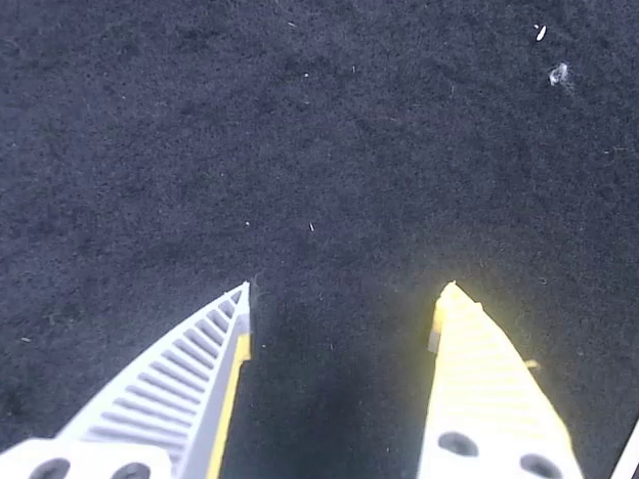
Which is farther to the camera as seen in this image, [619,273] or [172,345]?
[619,273]

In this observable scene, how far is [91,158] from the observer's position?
14.0cm

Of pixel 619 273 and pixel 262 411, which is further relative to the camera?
pixel 619 273

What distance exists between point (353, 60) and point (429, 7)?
0.112 ft

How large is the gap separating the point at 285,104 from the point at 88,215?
0.231 ft

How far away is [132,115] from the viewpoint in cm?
14.4

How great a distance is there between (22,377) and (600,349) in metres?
0.190

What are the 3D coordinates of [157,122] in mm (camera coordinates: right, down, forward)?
(-51, -37, 145)

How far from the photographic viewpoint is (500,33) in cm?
17.4

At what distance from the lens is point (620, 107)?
0.184 m

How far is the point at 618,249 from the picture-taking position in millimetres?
180

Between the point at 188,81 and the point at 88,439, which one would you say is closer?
the point at 88,439

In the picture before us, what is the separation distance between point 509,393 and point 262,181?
0.310ft

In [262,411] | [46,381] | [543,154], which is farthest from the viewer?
[543,154]

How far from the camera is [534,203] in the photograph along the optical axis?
6.79 inches

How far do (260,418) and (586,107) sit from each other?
16.3 centimetres

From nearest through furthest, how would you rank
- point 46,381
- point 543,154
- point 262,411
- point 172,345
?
point 172,345, point 46,381, point 262,411, point 543,154

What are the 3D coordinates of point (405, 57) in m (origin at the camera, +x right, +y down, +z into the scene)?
(0.030, -0.064, 0.164)

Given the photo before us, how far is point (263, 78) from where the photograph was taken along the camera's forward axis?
0.154 meters

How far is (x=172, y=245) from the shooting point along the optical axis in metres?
0.143

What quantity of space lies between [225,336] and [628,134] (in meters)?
0.173

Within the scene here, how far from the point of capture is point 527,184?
0.172 meters

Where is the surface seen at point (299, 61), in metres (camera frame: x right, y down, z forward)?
(-0.007, -0.060, 0.157)
